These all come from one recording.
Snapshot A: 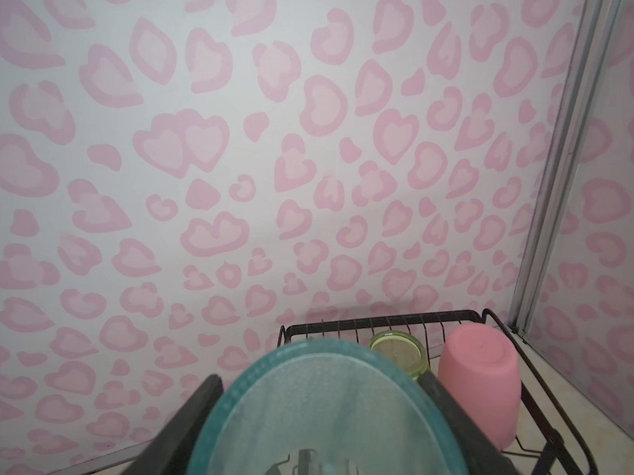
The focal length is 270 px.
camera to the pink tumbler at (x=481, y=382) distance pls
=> 24.1 centimeters
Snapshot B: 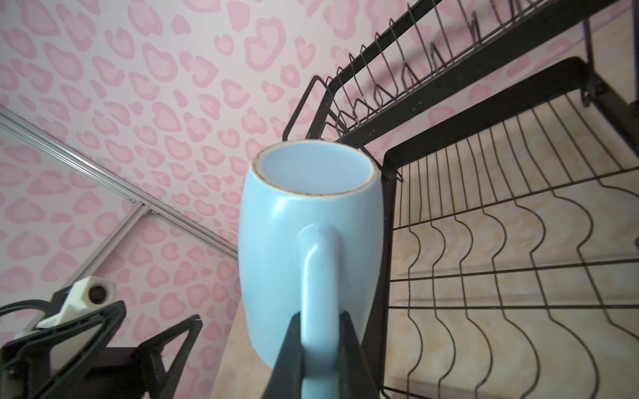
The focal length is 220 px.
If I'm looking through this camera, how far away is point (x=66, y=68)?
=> 50.3 centimeters
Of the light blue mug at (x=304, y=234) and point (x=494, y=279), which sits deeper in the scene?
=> Point (x=494, y=279)
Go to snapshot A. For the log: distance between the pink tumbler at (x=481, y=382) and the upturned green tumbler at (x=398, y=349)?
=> 7.6 centimeters
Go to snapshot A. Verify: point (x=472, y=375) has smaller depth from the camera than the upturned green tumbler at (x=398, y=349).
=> Yes
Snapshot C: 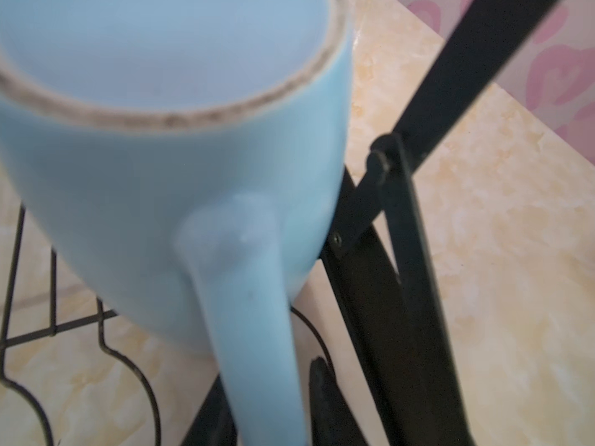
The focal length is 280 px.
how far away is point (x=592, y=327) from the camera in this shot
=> 19.0 centimeters
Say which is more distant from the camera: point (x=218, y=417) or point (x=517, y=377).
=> Point (x=517, y=377)
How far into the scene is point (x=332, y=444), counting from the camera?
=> 6.4 centimeters
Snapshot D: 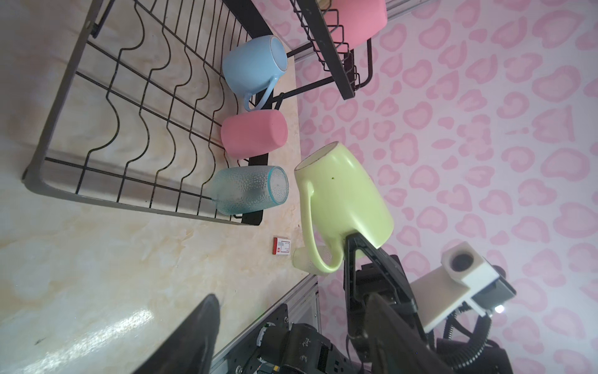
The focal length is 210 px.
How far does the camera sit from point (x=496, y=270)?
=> 18.8 centimeters
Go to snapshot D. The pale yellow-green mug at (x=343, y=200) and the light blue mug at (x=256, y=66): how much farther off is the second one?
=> 16.2 centimeters
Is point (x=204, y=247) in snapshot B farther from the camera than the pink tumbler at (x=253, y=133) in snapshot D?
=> Yes
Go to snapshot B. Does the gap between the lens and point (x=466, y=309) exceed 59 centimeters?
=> No
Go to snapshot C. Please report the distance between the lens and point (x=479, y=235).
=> 20.3 centimeters
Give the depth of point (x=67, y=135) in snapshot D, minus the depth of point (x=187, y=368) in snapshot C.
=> 8.7 centimeters
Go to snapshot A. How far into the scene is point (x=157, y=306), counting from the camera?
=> 43.8 centimeters
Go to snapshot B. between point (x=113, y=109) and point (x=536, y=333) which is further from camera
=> Point (x=113, y=109)
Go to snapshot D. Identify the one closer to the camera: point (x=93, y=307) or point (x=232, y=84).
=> Point (x=93, y=307)
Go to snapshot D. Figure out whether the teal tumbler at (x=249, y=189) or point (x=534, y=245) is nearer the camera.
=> The teal tumbler at (x=249, y=189)
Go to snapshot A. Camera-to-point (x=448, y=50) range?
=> 37.7 centimeters
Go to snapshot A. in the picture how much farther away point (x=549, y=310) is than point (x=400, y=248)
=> 8.2 centimeters
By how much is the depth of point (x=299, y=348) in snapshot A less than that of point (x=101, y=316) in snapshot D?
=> 16.5 centimeters
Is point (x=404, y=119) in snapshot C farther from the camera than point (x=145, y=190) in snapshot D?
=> No
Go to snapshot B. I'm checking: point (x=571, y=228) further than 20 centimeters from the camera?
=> Yes
